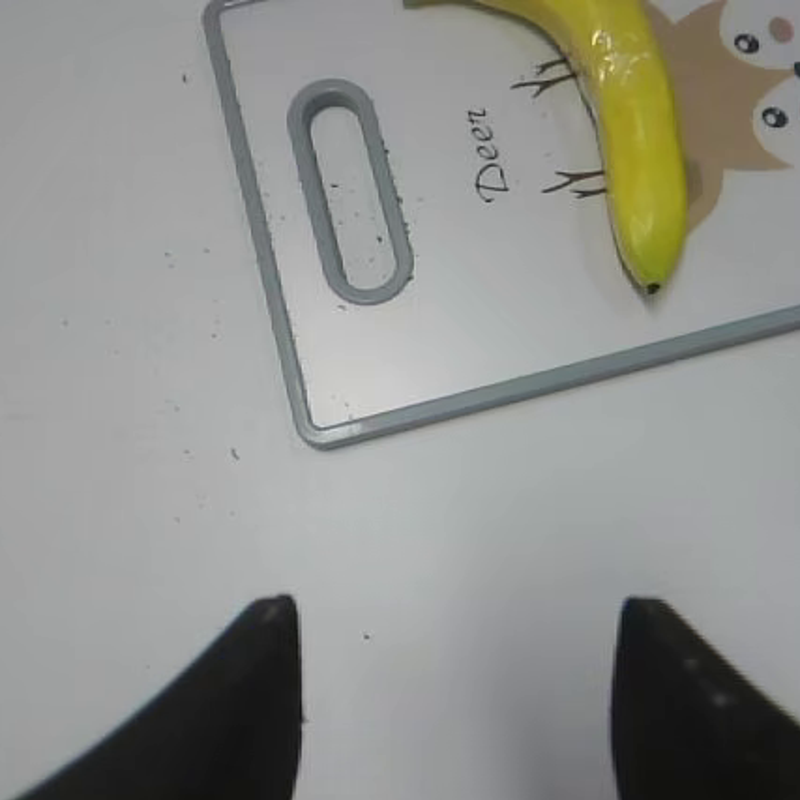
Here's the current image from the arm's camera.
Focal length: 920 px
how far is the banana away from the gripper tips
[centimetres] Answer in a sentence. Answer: Right now, the banana is 33.3 cm from the gripper tips.
